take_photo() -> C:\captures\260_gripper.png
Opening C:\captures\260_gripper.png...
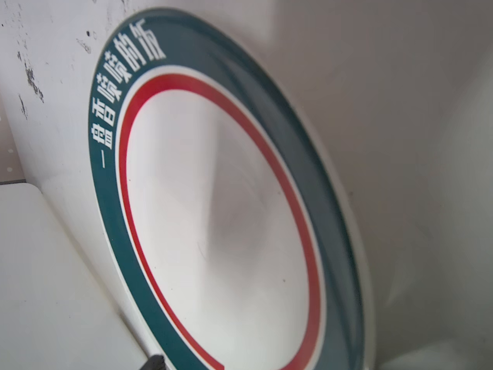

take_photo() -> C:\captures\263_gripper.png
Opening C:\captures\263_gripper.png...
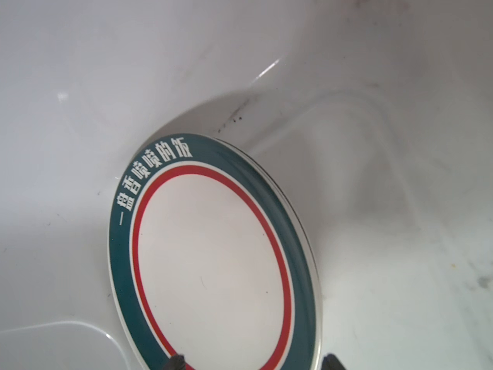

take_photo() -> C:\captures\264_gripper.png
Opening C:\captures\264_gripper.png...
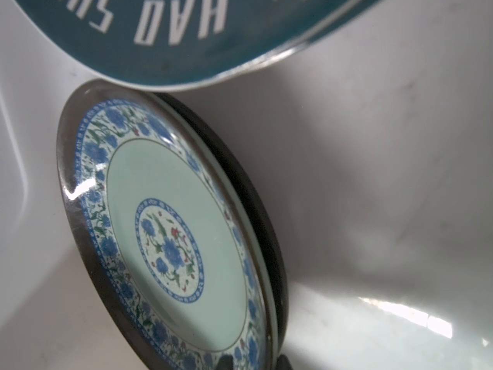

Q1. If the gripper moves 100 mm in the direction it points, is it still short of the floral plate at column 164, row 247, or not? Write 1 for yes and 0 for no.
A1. 0

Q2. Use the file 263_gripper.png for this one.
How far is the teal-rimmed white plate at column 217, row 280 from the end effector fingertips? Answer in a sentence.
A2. The separation between the fingertips and the teal-rimmed white plate at column 217, row 280 measures 77 mm.

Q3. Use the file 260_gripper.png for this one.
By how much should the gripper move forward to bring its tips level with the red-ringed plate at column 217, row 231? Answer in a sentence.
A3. Measured along the approach axis, the fingertips are short of the red-ringed plate at column 217, row 231 by 36 mm.

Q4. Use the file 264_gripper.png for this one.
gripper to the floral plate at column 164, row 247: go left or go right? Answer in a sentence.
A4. With the gripper as reference, the floral plate at column 164, row 247 sits to the left.

